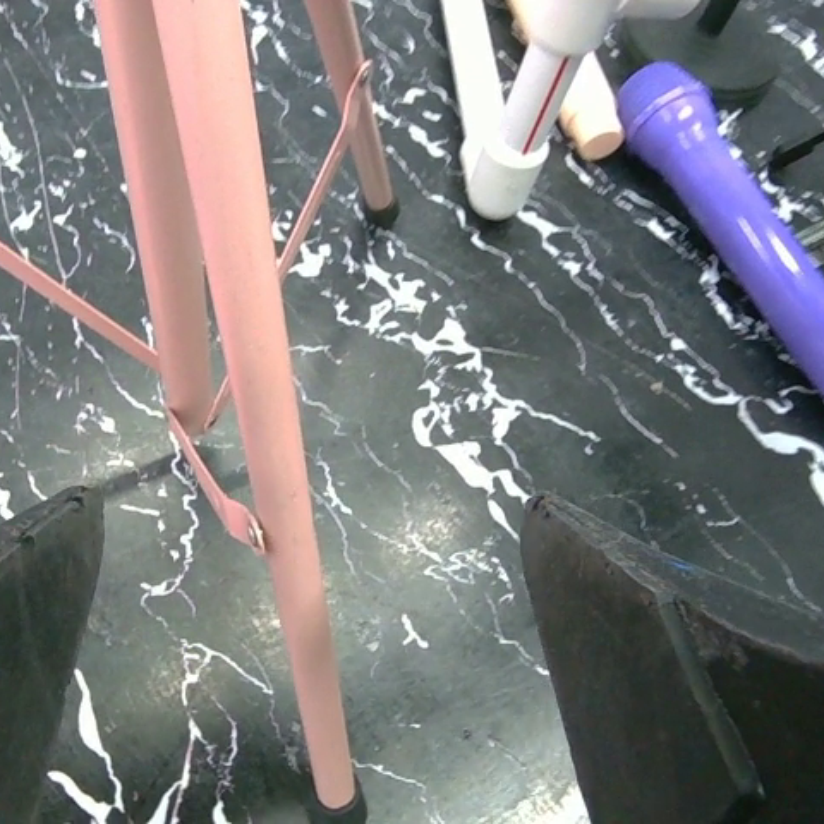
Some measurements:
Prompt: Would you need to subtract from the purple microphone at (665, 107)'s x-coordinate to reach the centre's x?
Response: yes

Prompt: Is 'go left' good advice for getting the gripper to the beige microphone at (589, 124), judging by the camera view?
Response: no

